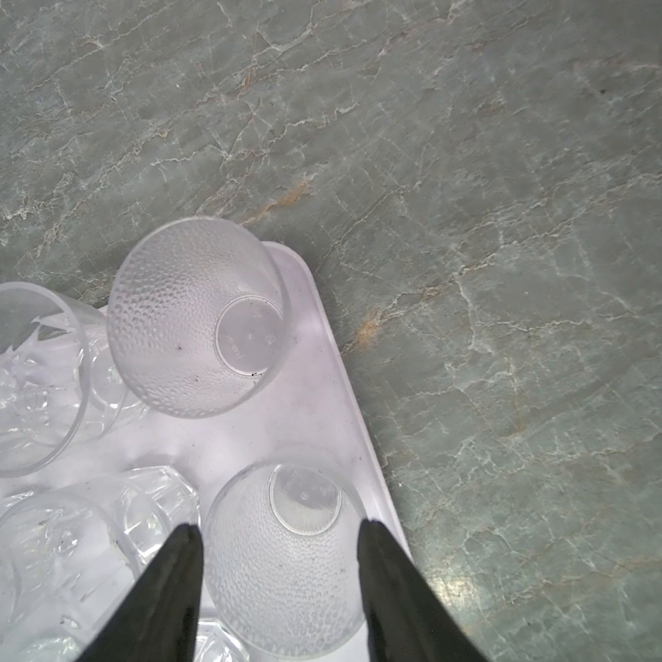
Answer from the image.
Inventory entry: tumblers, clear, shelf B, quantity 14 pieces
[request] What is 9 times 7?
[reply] 63
[request] What's the lateral misalignment of the tray near <332, 401> relative to the jaws?
[reply] 37 mm right
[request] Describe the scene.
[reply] Several clear cups or glasses sit on a pale tray at the lower left. The tray rests on a grey-green, marble-look surface with light veins and a few rusty marks. Two dark gripper fingers reach in from the bottom edge.
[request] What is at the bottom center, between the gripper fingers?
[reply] It is a clear, textured drinking cup.
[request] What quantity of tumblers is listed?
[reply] 14 pieces
[request] How far ahead along the tool axis is the tray near <332, 401> from the TCP?
[reply] about 125 mm
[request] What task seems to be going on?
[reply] Picking up a clear cup
